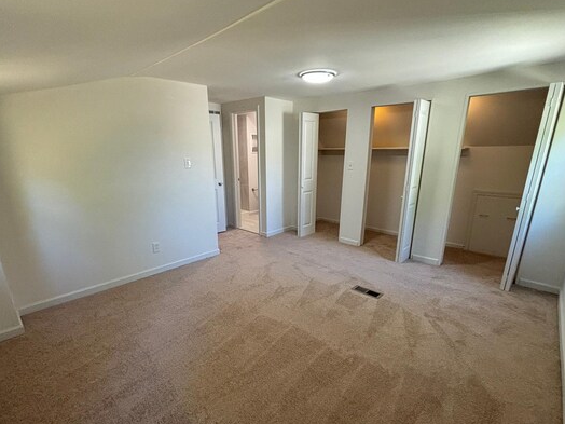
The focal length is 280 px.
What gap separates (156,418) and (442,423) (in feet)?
5.39

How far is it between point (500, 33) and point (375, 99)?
2.04 metres

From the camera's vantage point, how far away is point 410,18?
1.59m

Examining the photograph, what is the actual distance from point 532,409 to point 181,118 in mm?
3906

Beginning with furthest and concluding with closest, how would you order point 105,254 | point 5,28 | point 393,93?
point 393,93 → point 105,254 → point 5,28

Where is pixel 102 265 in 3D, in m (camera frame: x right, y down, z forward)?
(-1.96, 0.60, 2.93)

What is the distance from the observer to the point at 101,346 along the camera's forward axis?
2.09 metres

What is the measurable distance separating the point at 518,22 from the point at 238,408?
9.04 ft

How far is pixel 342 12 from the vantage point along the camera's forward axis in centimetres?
146

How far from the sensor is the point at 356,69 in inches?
108

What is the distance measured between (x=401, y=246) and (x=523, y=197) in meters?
1.33

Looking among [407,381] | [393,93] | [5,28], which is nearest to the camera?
[5,28]

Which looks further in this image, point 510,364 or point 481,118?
point 481,118

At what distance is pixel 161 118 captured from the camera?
10.3 ft

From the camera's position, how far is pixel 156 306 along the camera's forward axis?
8.67 ft

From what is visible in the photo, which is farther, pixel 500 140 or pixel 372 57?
pixel 500 140

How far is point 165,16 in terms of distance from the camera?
1.14m

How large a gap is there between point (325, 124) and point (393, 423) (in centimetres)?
494

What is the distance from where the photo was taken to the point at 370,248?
170 inches

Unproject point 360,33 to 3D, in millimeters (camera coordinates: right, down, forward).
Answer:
(473, -1075, 1786)

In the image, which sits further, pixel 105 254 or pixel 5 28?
pixel 105 254

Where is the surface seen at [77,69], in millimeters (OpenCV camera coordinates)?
(-1310, -895, 1790)

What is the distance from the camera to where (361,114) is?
406cm
